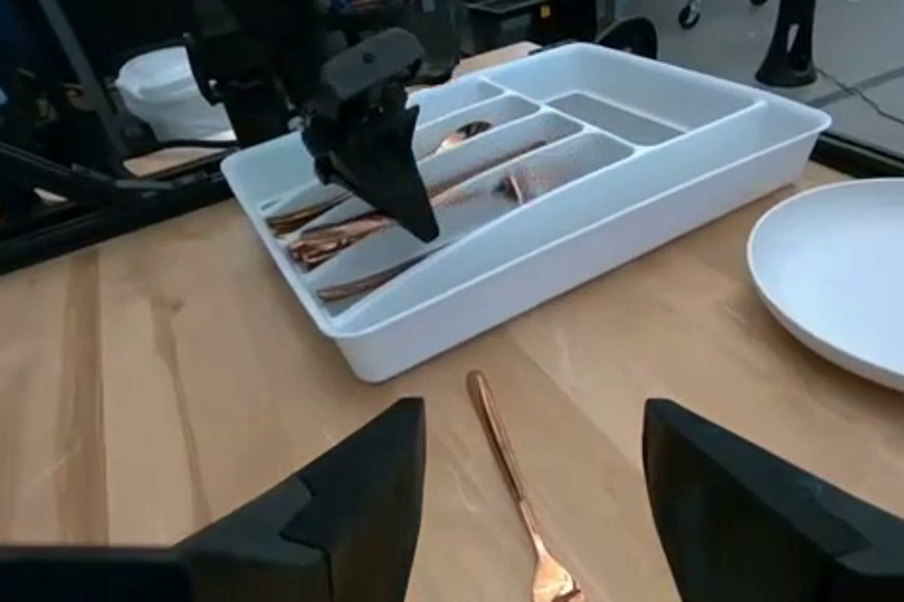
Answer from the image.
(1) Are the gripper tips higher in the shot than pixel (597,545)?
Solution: Yes.
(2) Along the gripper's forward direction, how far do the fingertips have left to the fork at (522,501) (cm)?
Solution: I'd say 13.9 cm.
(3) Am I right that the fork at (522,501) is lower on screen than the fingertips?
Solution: Yes.
